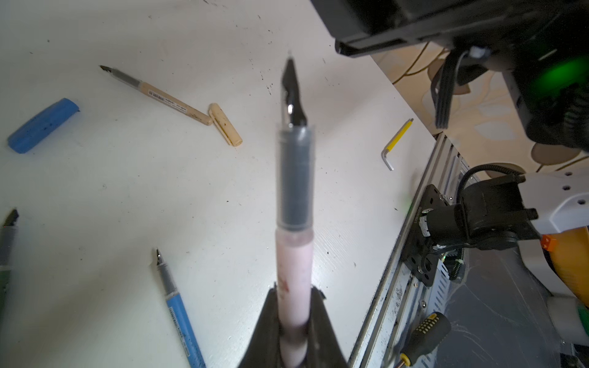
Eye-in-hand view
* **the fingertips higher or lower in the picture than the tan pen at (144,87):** Lower.
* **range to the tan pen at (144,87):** 234 mm.
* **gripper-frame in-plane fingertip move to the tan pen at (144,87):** 168 mm left / 75 mm up.
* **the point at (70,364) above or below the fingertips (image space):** Below.
